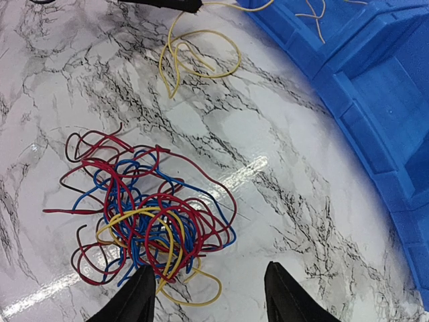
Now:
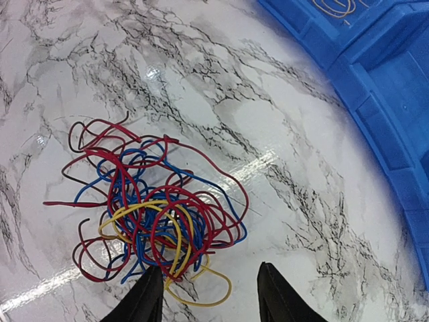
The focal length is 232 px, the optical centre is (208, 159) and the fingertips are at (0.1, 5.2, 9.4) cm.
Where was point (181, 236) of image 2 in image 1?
[173, 241]
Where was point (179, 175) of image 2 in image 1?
[170, 183]
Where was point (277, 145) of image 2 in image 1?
[264, 152]
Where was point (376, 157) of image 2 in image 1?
[361, 162]
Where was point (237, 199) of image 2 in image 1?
[226, 205]
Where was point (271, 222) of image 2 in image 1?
[259, 226]
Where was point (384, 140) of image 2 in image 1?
[368, 145]
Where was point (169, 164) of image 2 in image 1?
[161, 173]
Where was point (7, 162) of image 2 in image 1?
[5, 171]
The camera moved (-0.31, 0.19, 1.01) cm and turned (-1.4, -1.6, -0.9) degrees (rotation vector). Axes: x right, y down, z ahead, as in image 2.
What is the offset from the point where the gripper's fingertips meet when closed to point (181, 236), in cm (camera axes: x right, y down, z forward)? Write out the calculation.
In image 1: (173, 241)
Lens distortion: small
Corrected for the turn = (173, 241) rotated by (1.4, 1.6, 0.9) degrees = (179, 234)
Disparity in x = 179 - 181 = -2 px, too small to triangulate
Estimated depth ≈ 12.8 cm
Right of the camera ≈ -1.6 cm
Down from the camera ≈ 4.5 cm
Offset = (right, down, depth) - fingertips = (-1.6, 4.5, 12.8) - (0.1, 5.2, 9.4) = (-1.7, -0.7, 3.4) cm
Between the fingers? no
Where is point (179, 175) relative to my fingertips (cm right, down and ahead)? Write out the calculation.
In image 1: (170, 183)
Lens distortion: small
Corrected for the turn = (170, 183) rotated by (1.4, 1.6, 0.9) degrees = (176, 177)
Disparity in x = 176 - 179 = -3 px, too small to triangulate
Estimated depth ≈ 17.5 cm
Right of the camera = (x - centre x) · depth / focal length = (179 - 208) · 17.5 / 232 = -2.2 cm
Down from the camera = (y - centre y) · depth / focal length = (175 - 159) · 17.5 / 232 = 1.2 cm
Offset = (right, down, depth) - fingertips = (-2.2, 1.2, 17.5) - (0.1, 5.2, 9.4) = (-2.3, -4.0, 8.1) cm
Between the fingers? no
